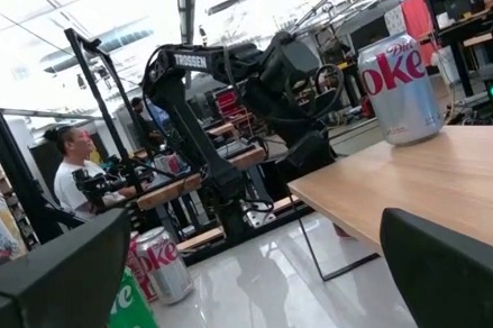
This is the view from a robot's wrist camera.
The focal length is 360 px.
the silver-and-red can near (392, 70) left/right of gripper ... Right
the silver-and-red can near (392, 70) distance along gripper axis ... 31.1 cm
